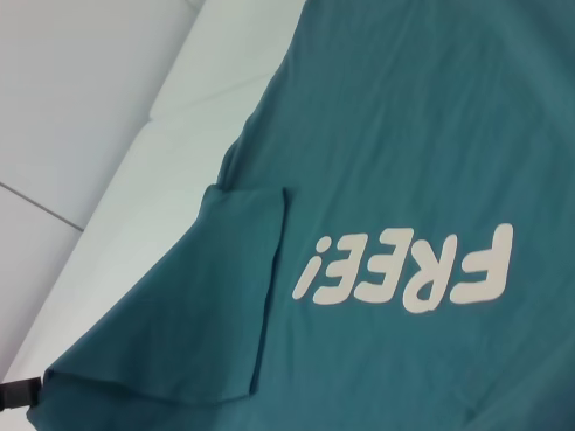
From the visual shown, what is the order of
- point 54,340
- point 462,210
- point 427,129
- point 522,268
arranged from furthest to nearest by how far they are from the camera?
1. point 54,340
2. point 427,129
3. point 462,210
4. point 522,268

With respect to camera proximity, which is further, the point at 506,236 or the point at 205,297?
the point at 205,297

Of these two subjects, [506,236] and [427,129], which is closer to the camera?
[506,236]

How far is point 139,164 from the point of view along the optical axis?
3.109 feet

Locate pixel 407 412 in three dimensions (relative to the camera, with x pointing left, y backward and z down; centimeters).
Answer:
(-6.4, -38.0, 10.5)

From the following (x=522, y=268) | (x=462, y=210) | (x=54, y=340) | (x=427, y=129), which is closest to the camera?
(x=522, y=268)

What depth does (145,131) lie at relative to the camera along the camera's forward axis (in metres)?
1.005

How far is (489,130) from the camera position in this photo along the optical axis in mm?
450

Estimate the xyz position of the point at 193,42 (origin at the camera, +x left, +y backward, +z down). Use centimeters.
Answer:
(14.0, -105.3, -25.8)

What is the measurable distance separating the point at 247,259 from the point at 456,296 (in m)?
0.215

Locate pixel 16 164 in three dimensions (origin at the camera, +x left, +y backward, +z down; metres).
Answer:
(0.353, -0.927, -0.067)

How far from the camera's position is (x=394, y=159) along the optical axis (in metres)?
0.508

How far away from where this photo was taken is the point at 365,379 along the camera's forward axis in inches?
16.36

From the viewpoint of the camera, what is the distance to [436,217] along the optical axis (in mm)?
443

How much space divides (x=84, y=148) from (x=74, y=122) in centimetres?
3.9

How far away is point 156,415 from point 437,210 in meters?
0.246

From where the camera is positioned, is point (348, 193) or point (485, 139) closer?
point (485, 139)

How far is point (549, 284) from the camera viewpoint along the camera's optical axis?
1.162ft

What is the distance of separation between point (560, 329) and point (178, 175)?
55.8 centimetres

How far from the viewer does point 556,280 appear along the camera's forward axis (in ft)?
1.156

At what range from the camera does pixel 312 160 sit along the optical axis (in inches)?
23.48

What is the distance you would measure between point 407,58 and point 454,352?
27.6cm

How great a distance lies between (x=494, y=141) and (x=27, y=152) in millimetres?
686
